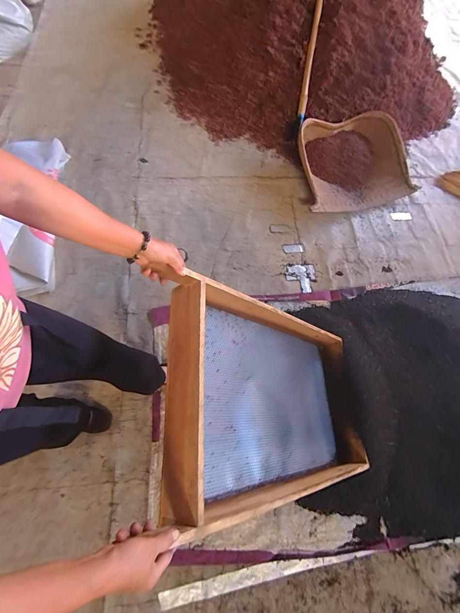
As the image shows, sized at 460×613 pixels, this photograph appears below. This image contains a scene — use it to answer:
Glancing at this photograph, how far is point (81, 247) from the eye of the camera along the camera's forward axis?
138.9cm

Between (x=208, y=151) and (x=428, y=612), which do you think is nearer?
(x=428, y=612)

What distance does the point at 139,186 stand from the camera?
1537 mm

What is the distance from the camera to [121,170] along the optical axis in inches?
61.50

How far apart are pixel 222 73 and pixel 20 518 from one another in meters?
2.334

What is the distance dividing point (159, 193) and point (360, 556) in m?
1.800

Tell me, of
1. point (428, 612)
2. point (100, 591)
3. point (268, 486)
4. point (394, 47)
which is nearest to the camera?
point (100, 591)

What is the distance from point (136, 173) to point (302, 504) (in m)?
1.765

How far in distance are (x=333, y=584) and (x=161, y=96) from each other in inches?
100.28

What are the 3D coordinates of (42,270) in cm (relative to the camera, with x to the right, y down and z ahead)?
(-84.8, -16.1, 126.4)

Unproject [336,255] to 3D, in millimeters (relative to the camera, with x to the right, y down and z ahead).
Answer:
(561, -268, 1466)

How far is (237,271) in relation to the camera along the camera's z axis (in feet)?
4.548

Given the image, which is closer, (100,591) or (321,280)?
(100,591)

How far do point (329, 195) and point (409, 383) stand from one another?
3.429 feet

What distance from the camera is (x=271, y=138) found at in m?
1.704

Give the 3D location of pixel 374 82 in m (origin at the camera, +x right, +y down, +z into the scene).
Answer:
(0.855, -1.325, 1.650)

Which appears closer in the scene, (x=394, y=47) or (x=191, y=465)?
(x=191, y=465)

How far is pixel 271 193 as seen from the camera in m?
1.596

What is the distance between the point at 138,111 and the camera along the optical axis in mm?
1729

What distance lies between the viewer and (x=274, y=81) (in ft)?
5.263

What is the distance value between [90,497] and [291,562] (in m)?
0.744

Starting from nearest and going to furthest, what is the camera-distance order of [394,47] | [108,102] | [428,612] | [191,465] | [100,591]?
[100,591]
[191,465]
[428,612]
[394,47]
[108,102]

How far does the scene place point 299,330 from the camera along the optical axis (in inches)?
40.54
